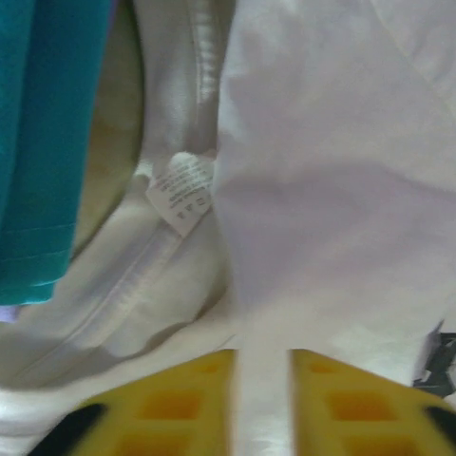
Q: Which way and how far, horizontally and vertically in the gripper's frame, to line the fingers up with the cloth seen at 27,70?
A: left 5.0 cm / up 6.3 cm
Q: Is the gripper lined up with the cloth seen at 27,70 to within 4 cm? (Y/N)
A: N
